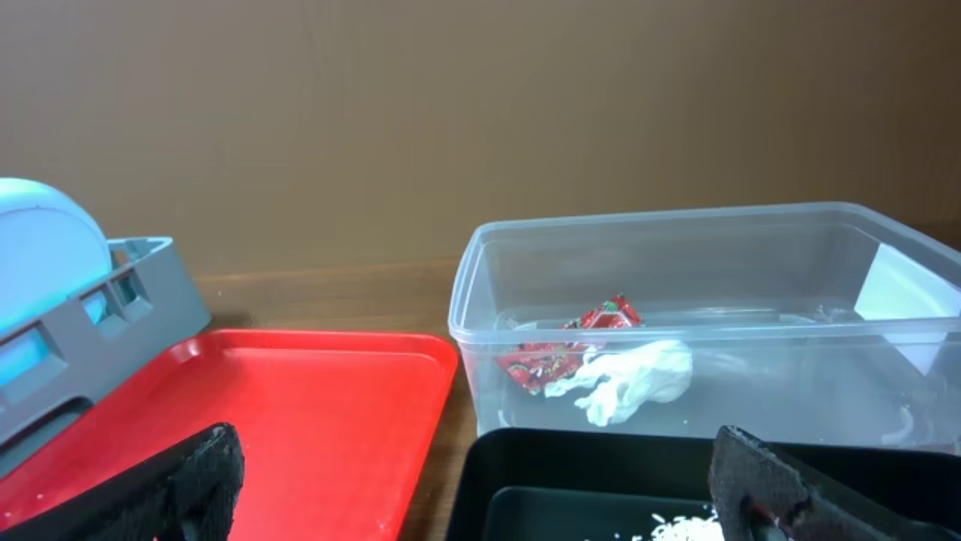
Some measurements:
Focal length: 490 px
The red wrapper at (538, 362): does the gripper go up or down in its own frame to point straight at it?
down
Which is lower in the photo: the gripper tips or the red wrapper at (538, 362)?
the gripper tips
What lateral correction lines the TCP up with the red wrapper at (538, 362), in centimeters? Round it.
right by 4 cm
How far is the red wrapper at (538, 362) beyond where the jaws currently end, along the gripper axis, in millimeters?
approximately 164 mm
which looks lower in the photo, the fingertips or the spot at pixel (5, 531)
the spot at pixel (5, 531)
